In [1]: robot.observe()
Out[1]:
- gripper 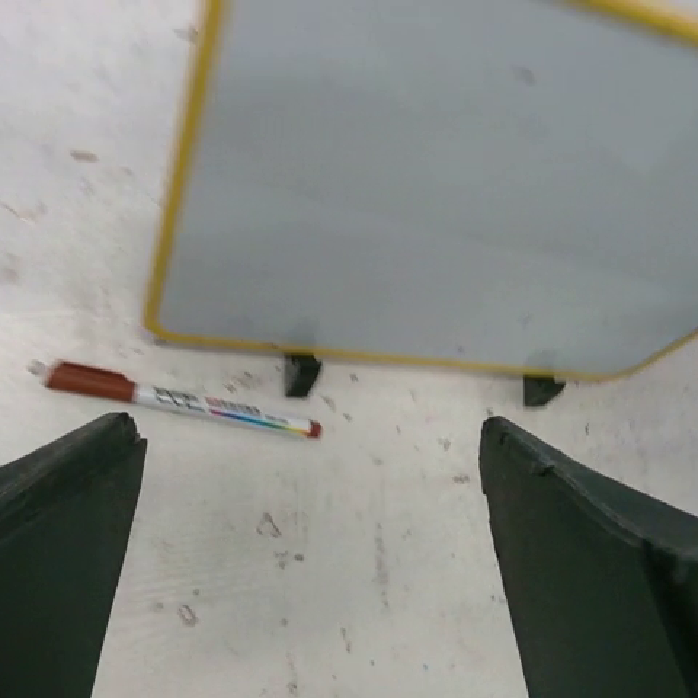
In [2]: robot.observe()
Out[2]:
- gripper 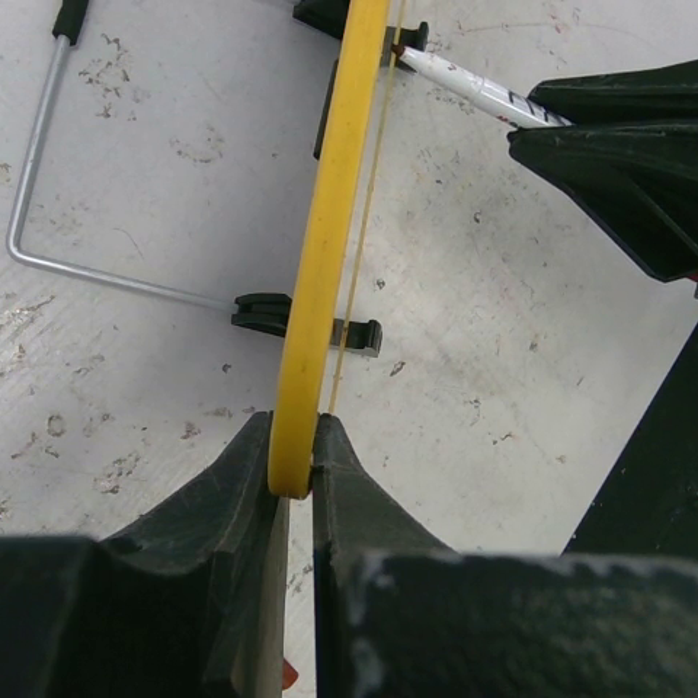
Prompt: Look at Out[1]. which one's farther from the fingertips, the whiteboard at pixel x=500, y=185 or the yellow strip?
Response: yellow strip

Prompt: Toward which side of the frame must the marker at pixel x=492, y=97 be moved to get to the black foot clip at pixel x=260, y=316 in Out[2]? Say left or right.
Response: left

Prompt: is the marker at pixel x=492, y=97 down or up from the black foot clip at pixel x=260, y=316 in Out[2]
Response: up

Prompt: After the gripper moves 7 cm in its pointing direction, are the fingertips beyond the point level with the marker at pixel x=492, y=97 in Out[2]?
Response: No

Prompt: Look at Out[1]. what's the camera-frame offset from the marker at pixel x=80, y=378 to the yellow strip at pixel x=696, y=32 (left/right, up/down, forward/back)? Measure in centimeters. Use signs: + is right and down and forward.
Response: (22.8, -10.5, -12.3)

